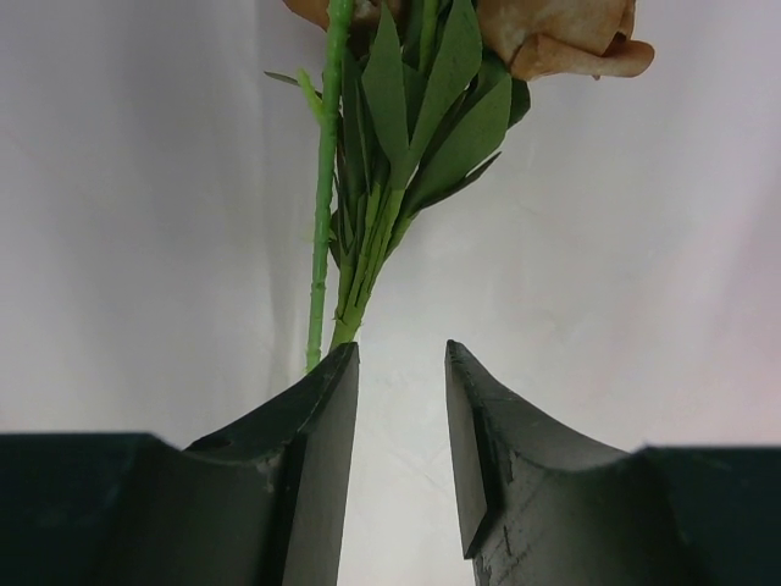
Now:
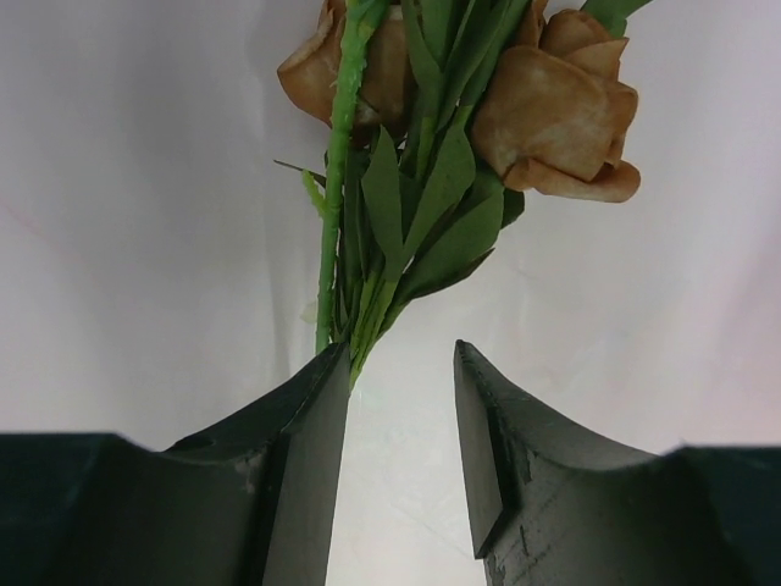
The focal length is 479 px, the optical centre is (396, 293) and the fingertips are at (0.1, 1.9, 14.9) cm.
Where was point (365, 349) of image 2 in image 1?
[374, 269]
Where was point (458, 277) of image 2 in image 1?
[465, 182]
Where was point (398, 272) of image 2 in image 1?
[404, 182]
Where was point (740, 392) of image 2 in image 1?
[739, 354]
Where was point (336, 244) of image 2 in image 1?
[334, 158]
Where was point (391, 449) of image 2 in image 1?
[391, 395]
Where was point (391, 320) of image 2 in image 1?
[398, 236]
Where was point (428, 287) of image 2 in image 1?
[436, 196]
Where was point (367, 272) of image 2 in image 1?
[371, 185]
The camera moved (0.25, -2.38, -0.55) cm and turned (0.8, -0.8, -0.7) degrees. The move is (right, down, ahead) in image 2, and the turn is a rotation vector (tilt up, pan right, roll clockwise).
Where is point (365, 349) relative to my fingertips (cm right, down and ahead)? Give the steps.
Same point in image 1: (374, 269)
Lens distortion: small
Corrected for the turn = (374, 269) rotated by (-0.8, 0.8, 0.7) degrees = (381, 275)
Parallax in y = 275 - 349 = -74 px
Pixels from centre = 275 - 293 = -18 px
Depth = (focal length * move down - pixels from centre * move ahead) / parallax = (479 * (-2.38) - (-18) * (-0.55)) / (-74) = (-1140.02 - 9.9) / (-74) = -1149.92 / (-74) = 15.5 cm
Right of the camera = (x - centre x) * depth / focal length = (365 - 396) * 15.5 / 479 = -1.0 cm
Down from the camera = (y - centre y) * depth / focal length = (349 - 293) * 15.5 / 479 = 1.8 cm
Offset = (right, down, depth) - fingertips = (-1.0, 1.8, 15.5) - (0.1, 1.9, 14.9) = (-1.1, -0.1, 0.6) cm
Is that point where the fingertips would close? yes
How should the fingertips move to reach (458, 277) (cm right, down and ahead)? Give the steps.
Same point in image 1: (465, 182)
Lens distortion: small
Corrected for the turn = (465, 182) rotated by (-0.8, 0.8, 0.7) degrees = (473, 190)
Parallax in y = 190 - 277 = -87 px
Pixels from centre = 190 - 293 = -103 px
Depth = (focal length * move down - pixels from centre * move ahead) / parallax = (479 * (-2.38) - (-103) * (-0.55)) / (-87) = (-1140.02 - 56.65) / (-87) = -1196.67 / (-87) = 13.8 cm
Right of the camera = (x - centre x) * depth / focal length = (458 - 396) * 13.8 / 479 = 1.8 cm
Down from the camera = (y - centre y) * depth / focal length = (277 - 293) * 13.8 / 479 = -0.5 cm
Offset = (right, down, depth) - fingertips = (1.8, -0.5, 13.8) - (0.1, 1.9, 14.9) = (1.7, -2.4, -1.1) cm
Is that point where the fingertips would close? no
